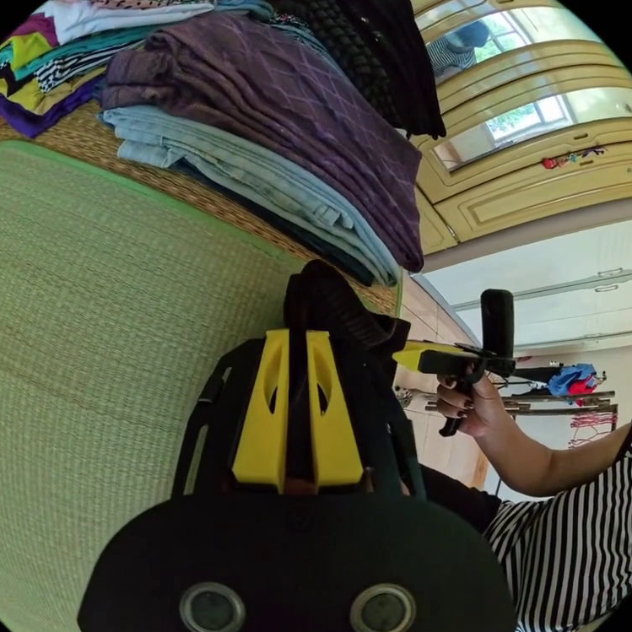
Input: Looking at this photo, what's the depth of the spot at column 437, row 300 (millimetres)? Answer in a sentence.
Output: The distance from the camera to the spot at column 437, row 300 is 2003mm.
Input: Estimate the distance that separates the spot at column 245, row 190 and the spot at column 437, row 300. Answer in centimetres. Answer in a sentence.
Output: The real-world distance between the spot at column 245, row 190 and the spot at column 437, row 300 is approximately 211.0cm.
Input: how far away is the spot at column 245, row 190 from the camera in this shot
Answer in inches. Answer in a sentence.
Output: From where the picture was taken, the spot at column 245, row 190 is about 9.7in away.
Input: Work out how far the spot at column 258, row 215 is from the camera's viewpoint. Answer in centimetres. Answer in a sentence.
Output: The distance between the lens and the spot at column 258, row 215 is 29.1cm.
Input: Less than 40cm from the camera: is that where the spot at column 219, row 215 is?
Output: Yes.
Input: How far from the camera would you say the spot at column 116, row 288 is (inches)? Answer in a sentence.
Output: Seen from the camera, the spot at column 116, row 288 lies at a depth of 7.1in.
